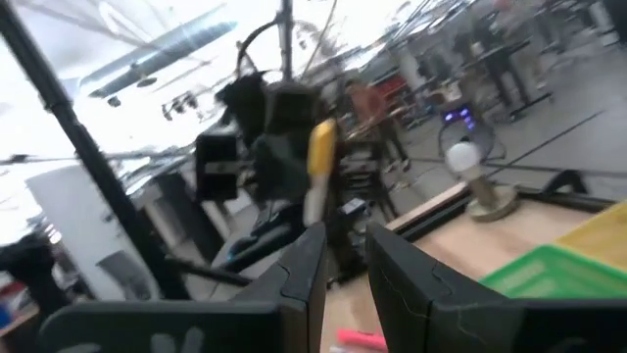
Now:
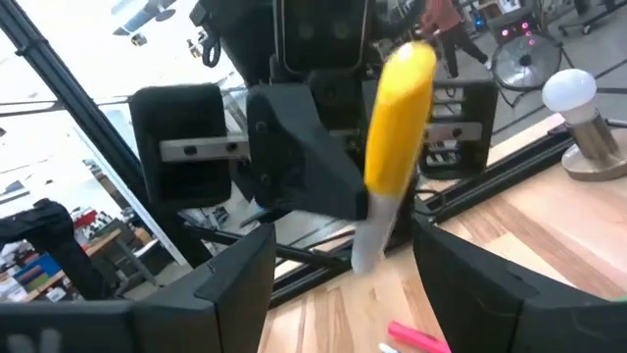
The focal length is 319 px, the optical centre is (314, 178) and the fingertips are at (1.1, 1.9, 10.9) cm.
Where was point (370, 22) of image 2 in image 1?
[318, 109]
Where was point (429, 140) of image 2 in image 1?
[350, 173]
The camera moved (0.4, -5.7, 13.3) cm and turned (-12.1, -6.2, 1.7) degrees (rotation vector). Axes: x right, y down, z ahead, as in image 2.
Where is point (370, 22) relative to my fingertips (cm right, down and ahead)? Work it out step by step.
In image 1: (318, 109)
Lens distortion: small, but there's too little parallax to triangulate reliably
Estimated depth ≈ 17.3 cm
Right of the camera = (x − centre x) × depth / focal length = (370 − 314) × 17.3 / 319 = 3.0 cm
Down from the camera = (y − centre y) × depth / focal length = (22 − 178) × 17.3 / 319 = -8.5 cm
From the fingertips = (right, down, depth) − fingertips = (3.0, -8.5, 17.3) − (1.1, 1.9, 10.9) = (1.9, -10.4, 6.4) cm
Between the fingers? no
